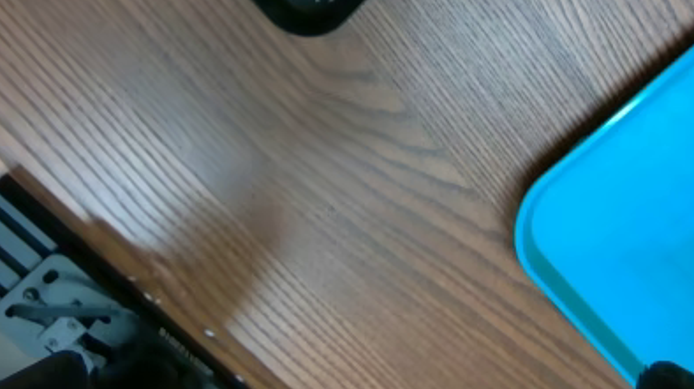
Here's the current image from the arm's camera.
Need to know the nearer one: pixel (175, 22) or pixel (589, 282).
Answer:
Pixel (175, 22).
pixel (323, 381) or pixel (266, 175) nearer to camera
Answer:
Pixel (266, 175).
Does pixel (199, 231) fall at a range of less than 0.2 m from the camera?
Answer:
No.
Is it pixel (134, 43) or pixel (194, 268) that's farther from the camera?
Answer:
Pixel (194, 268).
